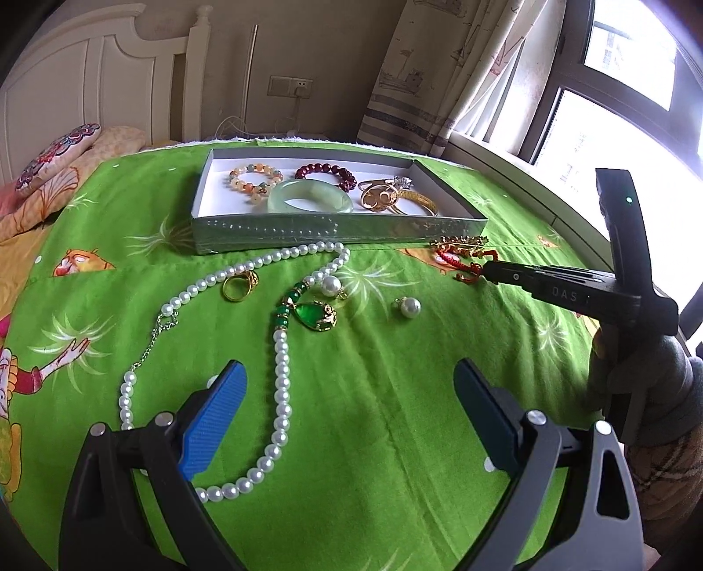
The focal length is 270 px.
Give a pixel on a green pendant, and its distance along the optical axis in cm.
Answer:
(312, 316), 16.1 cm

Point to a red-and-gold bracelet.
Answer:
(466, 251)

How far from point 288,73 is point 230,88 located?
231 mm

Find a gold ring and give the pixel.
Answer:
(240,284)

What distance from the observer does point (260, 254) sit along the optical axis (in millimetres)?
193

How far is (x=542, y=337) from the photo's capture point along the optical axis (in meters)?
0.199

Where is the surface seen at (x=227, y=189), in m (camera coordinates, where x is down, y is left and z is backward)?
(-0.104, 0.128, -0.250)

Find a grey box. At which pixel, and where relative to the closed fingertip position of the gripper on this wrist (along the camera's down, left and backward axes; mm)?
[334,233], offset (-79, 12, -80)

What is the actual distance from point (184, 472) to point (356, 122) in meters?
1.263

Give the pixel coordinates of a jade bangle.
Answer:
(310, 200)

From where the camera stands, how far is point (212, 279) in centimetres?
16.1

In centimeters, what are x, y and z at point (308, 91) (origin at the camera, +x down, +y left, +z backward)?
(-79.1, 16.6, -86.0)

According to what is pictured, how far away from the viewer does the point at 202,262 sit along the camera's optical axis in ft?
0.574

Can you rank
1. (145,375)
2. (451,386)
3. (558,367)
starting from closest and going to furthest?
(145,375), (451,386), (558,367)

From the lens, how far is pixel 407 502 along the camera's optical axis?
3.83 inches

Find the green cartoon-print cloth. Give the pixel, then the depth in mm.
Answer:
[396, 439], 121 mm

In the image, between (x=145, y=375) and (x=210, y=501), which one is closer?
(x=210, y=501)

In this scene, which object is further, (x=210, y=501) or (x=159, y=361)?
(x=159, y=361)

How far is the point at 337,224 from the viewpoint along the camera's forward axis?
0.671 ft

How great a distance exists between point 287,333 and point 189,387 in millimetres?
64

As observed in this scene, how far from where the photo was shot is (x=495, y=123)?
0.686 meters

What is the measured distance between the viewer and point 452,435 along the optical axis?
5.00 inches

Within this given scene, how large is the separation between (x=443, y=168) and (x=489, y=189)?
0.349ft
